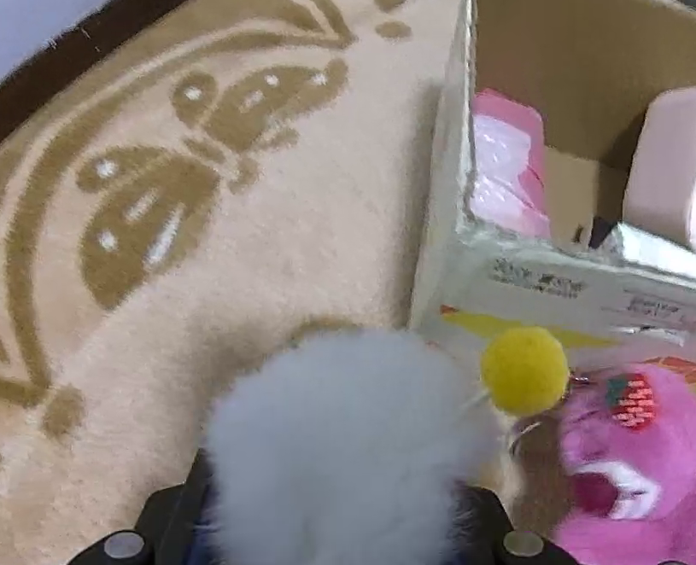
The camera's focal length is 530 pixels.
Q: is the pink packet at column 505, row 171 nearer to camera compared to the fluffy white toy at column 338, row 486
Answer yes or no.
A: No
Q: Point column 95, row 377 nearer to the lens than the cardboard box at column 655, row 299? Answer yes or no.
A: No
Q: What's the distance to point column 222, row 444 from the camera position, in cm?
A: Point column 222, row 444 sits about 9.2cm away.
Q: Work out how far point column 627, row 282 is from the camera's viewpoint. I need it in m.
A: Somewhere near 0.115m.
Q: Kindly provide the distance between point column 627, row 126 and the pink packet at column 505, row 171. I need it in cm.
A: Around 8.5cm.
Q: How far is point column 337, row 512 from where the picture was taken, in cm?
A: Approximately 7.6cm.
